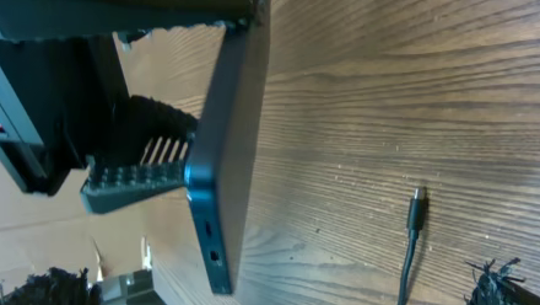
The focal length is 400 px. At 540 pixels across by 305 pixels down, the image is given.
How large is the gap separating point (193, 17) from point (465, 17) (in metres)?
0.172

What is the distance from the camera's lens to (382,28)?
0.275 meters

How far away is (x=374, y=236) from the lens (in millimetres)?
307

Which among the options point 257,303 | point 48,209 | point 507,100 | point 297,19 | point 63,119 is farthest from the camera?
point 48,209

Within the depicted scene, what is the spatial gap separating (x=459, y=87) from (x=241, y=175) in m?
0.166

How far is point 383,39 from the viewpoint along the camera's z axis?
0.906ft

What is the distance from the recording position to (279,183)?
0.414 m

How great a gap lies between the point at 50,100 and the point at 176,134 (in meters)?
0.065

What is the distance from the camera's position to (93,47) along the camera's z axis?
6.91 inches

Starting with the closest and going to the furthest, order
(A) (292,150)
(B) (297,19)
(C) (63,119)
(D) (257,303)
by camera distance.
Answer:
(C) (63,119), (B) (297,19), (A) (292,150), (D) (257,303)

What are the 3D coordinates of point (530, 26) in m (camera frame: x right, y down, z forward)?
(0.133, -0.064, 0.196)

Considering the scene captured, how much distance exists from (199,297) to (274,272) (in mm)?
273

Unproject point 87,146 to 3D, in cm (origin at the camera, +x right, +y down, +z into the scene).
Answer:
(-8.6, -0.3, 19.0)

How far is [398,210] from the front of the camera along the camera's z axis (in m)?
0.283

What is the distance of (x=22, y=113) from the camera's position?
0.469 feet

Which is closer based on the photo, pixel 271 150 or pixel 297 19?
pixel 297 19

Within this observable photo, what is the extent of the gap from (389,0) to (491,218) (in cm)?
15.4

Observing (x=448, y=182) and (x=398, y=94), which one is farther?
(x=398, y=94)

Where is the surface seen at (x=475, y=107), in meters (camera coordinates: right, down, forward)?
(0.119, -0.026, 0.226)

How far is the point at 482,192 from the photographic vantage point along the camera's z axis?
0.748 feet

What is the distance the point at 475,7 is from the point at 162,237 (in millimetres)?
724

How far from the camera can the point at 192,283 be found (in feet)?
2.250

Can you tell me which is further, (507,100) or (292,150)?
(292,150)
